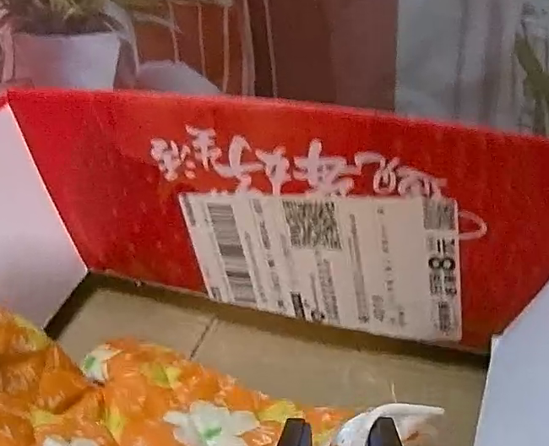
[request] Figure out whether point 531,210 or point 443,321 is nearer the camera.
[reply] point 531,210
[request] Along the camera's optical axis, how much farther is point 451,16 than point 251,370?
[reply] 15.3 centimeters
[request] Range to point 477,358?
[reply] 28.9 centimeters
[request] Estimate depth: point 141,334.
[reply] 33.1 centimeters
